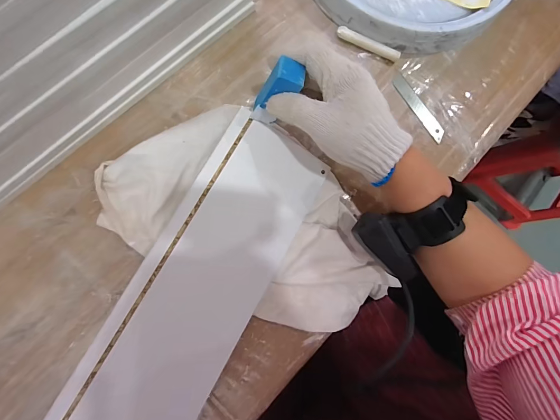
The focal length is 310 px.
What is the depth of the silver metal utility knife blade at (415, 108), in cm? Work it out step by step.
Edges: (394, 76), (442, 139)
Actual size ≈ 9.8 cm
Size in the image = √((442 - 394)² + (139 - 76)²) = 79 px
Distance from the camera = focal length · actual size / size in the image = 310 · 9.8 / 79 = 38.5 cm
